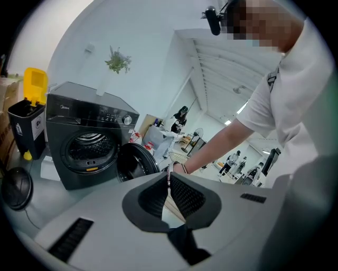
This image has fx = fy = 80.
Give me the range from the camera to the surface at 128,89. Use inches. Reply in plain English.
The range from the camera to the surface at 128,89 is 41.0 in.
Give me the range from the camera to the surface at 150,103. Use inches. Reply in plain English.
The range from the camera to the surface at 150,103 is 60.0 in.
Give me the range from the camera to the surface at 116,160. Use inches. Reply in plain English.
The range from the camera to the surface at 116,160 is 25.8 in.
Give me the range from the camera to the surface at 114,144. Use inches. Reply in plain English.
The range from the camera to the surface at 114,144 is 22.4 in.
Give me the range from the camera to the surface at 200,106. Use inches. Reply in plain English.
The range from the camera to the surface at 200,106 is 175.8 in.
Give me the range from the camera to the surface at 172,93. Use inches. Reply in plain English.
The range from the camera to the surface at 172,93 is 72.7 in.
